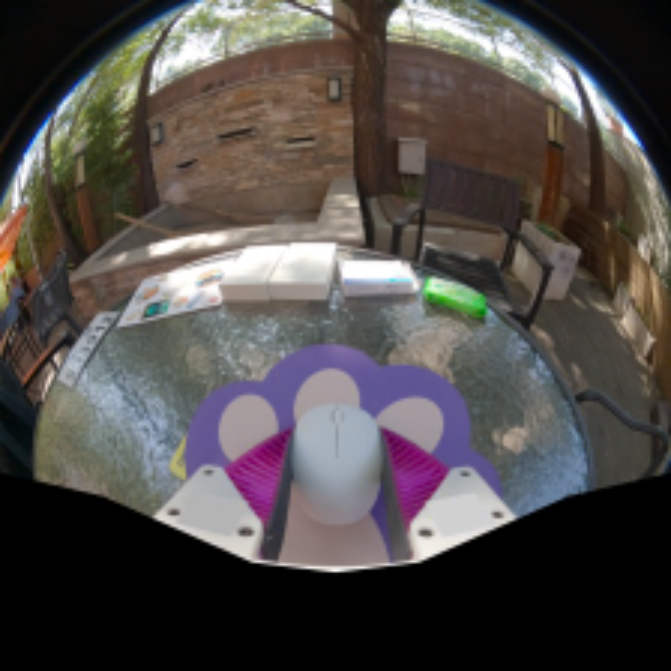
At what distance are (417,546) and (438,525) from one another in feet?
0.040

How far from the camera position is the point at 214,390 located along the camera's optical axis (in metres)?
0.239

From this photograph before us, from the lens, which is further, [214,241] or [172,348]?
[214,241]

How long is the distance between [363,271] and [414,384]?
0.187 m

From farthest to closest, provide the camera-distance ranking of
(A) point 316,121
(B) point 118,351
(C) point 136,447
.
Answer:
1. (A) point 316,121
2. (B) point 118,351
3. (C) point 136,447

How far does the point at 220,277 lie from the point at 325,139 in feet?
8.716

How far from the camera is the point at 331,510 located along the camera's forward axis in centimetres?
11.7

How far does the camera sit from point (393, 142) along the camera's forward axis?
90.68 inches

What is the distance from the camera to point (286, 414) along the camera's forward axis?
219mm

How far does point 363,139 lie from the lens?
2.100 metres

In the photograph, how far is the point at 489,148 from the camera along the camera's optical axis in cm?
214.1

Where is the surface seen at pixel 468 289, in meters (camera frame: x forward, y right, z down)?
(0.322, 0.181, -0.062)

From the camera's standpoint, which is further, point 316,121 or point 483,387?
point 316,121

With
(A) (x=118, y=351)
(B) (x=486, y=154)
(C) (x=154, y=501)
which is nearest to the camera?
(C) (x=154, y=501)

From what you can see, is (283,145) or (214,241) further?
(283,145)

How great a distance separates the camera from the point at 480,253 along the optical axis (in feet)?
6.392

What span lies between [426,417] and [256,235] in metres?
1.251

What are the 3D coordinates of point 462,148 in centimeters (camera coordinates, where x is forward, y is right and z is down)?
(223.0, 151.4, -222.5)

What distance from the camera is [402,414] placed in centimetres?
21.6

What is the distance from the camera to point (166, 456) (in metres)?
0.183

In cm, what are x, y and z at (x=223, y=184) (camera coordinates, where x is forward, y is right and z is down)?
(251.5, -133.5, -178.1)

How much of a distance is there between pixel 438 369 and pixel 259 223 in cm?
275.8

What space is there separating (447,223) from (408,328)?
2110 millimetres
